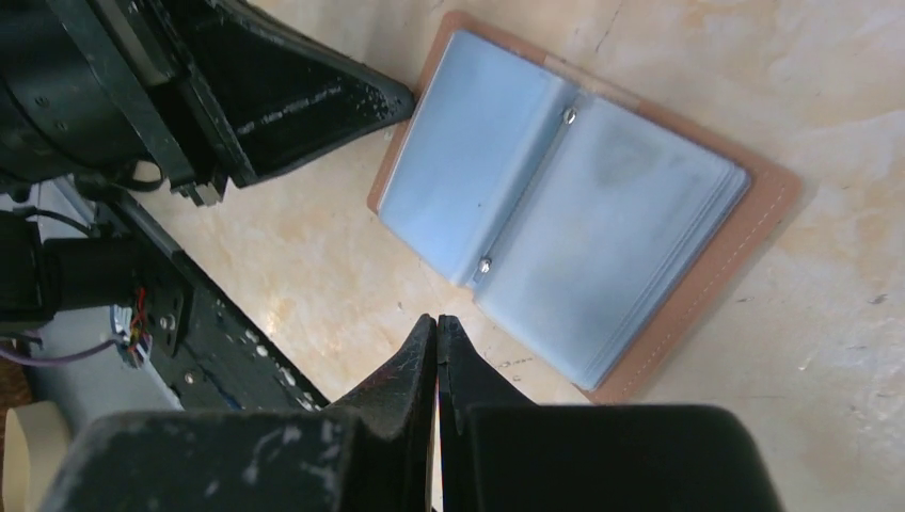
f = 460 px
Were the photo reflected across its horizontal midline, where would the tan cover located at (774,191) end up, left or right?
Answer:
right
Rotate the picture 90 degrees anticlockwise: which edge, bottom or top, is the tan cover located at (774,191) now closer to?
Answer:
top
